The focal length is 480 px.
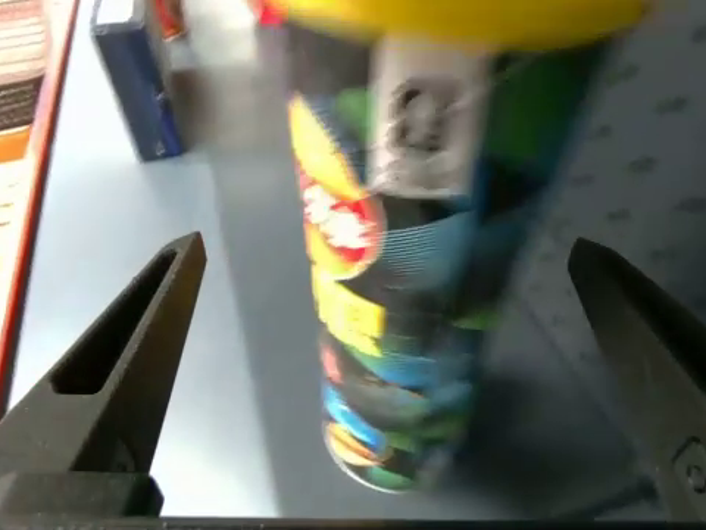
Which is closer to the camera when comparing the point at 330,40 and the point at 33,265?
the point at 330,40

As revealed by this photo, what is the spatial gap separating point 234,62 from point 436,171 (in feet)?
1.614

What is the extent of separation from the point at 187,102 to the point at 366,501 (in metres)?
0.402

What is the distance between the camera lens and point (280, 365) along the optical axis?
0.282 meters

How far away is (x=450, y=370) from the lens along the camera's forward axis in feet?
0.503

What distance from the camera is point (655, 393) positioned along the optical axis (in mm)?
89

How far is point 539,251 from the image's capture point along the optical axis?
0.914 ft

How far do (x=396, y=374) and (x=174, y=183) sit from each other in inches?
12.18

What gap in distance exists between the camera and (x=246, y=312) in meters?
0.308

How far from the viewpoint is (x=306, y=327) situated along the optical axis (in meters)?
0.300

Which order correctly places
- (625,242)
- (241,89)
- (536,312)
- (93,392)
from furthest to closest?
(241,89) > (536,312) > (625,242) > (93,392)

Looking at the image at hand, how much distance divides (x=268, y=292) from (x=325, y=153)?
0.737 feet

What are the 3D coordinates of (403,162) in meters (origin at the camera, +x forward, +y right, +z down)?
(0.095, 0.010, -0.020)

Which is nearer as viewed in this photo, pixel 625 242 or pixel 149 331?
pixel 149 331

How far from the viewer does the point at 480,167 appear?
95mm

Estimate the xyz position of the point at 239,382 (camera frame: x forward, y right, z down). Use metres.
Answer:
(0.275, -0.064, 0.066)

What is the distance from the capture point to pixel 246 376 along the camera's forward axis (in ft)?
0.910

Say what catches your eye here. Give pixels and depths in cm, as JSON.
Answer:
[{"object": "chip can", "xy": [394, 295], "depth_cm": 12.5}]
